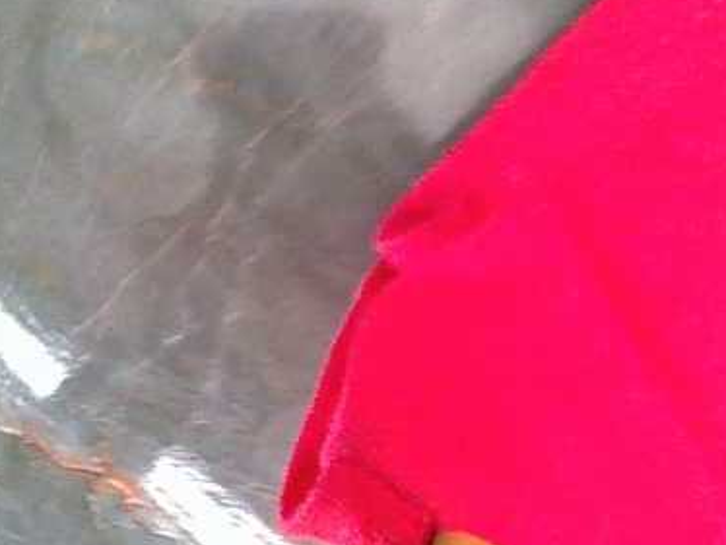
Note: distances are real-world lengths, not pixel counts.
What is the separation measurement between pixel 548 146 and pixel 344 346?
5.0 centimetres

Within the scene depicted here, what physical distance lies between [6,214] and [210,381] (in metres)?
0.043

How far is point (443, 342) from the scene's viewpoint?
13.4 cm

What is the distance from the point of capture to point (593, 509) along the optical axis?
0.465 ft

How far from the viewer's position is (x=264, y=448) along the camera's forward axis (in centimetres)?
13.9

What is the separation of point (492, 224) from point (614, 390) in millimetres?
40

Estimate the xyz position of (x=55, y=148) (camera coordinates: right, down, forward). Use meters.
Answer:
(-0.048, -0.020, 0.124)

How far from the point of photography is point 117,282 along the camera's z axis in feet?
0.426

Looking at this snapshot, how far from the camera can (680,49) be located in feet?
0.418

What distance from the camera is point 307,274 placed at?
132mm

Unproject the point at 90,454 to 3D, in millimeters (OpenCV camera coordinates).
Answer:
(-48, 32, 137)

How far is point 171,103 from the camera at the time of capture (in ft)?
0.407

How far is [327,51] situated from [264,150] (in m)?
0.019

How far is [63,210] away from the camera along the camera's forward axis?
12.6cm

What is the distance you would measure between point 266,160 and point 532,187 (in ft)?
0.148

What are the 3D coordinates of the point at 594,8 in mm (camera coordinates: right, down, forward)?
(39, -44, 126)

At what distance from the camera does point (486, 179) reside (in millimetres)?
129

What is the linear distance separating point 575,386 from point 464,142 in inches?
1.93
